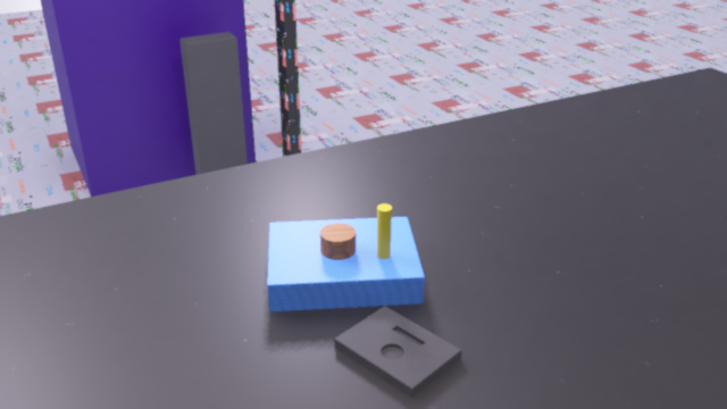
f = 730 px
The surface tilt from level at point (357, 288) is 90°.
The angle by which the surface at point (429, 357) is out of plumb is 90°.
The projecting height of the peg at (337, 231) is 1.9 centimetres.
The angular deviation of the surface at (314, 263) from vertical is 90°.
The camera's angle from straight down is 61°.
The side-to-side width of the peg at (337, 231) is 3.1 centimetres.
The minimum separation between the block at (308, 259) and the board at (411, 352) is 1.2 centimetres.
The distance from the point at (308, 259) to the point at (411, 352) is 13.0 centimetres.
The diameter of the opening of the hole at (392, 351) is 1.8 centimetres.
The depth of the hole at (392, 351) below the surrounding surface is 0.3 centimetres.
